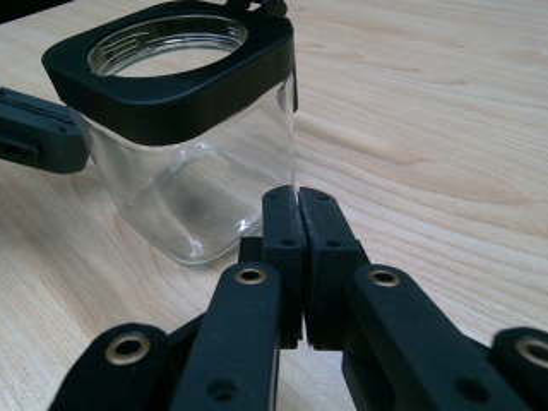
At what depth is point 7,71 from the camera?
31.2 cm

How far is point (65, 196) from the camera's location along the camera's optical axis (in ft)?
0.639

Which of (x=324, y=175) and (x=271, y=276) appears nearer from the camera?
(x=271, y=276)

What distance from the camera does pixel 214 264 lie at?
16.1 centimetres

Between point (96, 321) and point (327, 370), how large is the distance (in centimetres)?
9.0

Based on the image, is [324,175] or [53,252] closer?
[53,252]

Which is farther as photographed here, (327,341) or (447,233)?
(447,233)

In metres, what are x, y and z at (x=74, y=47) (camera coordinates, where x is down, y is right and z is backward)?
(-0.056, -0.070, -0.128)

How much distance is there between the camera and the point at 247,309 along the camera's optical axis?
2.49 inches

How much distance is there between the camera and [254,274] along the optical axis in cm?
7.4

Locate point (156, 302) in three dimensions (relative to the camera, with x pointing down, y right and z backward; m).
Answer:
(0.039, -0.047, -0.149)

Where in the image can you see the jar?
(185,172)

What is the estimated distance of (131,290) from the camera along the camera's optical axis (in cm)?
15.3

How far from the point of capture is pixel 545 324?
0.450 ft

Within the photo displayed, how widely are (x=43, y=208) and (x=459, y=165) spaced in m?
0.219

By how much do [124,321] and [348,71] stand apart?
0.229m

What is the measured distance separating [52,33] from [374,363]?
43.8 cm

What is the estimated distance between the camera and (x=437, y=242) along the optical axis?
164mm
